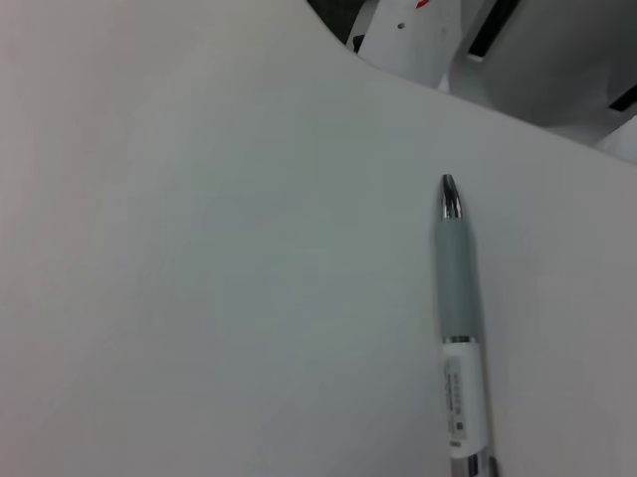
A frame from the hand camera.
> How much depth separates the point at (7, 446) from the point at (126, 95)?
roughly 2.8 cm
> Is the point at (521, 362) less than 30 cm from the camera? Yes or no?
yes
> Which is more close to camera, the point at (342, 110) or the point at (43, 426)?
the point at (43, 426)
> What's the depth to the point at (386, 331)?
roughly 19.5 cm
> Camera distance of the point at (102, 313)?
roughly 19.0 cm
> How far apart, point to point, are the point at (102, 313) and the point at (43, 426)?
roughly 3.7 cm
> I need the actual distance from the point at (126, 95) to the point at (521, 362), not the on-screen one.
roughly 15.9 cm
